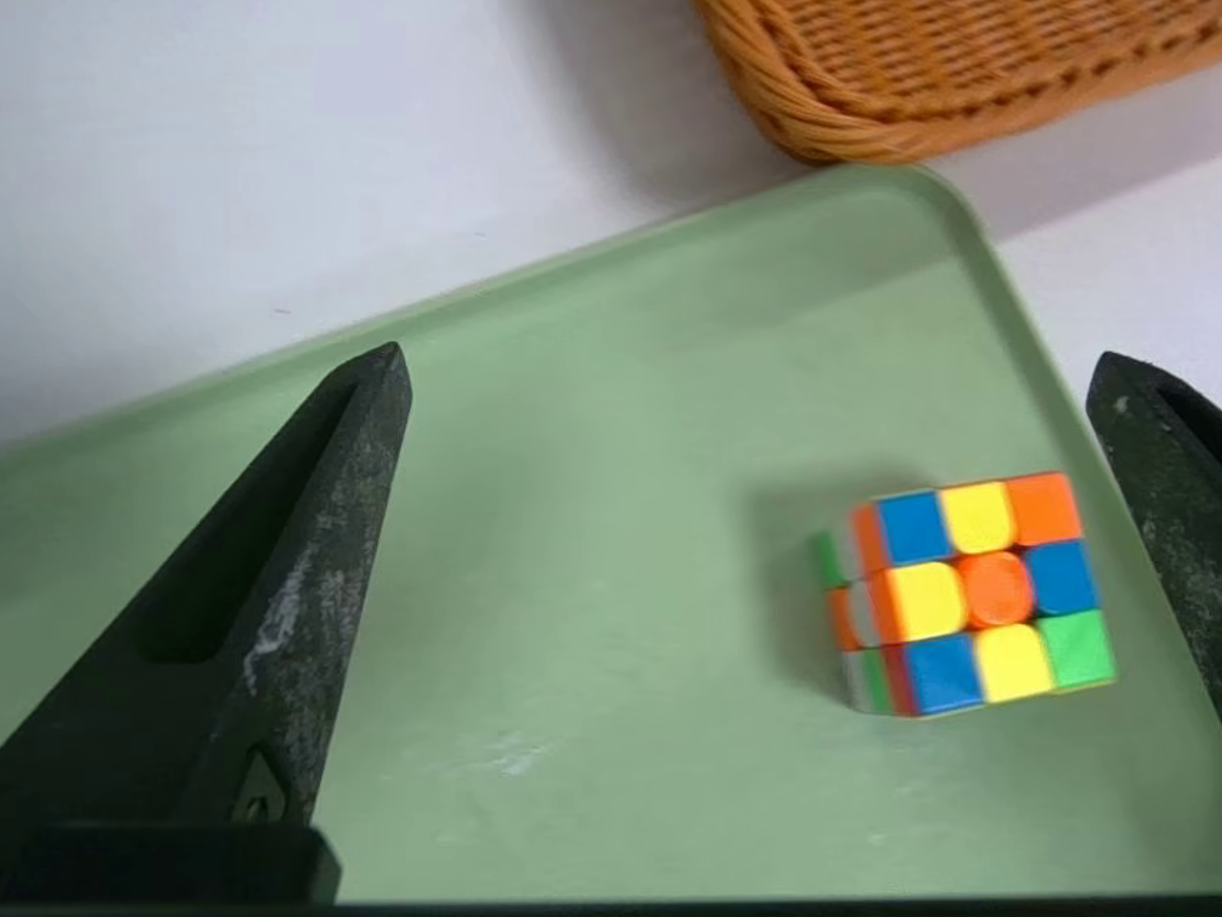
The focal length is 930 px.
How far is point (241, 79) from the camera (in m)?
0.31
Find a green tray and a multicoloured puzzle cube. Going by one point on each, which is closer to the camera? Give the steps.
Green tray: pixel (773, 362), depth ≈ 30.8 cm
Multicoloured puzzle cube: pixel (964, 610), depth ≈ 23.7 cm
Compare the depths: 23.7 < 30.8
Closer: multicoloured puzzle cube
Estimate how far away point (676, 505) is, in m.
0.29
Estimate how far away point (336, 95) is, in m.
0.32
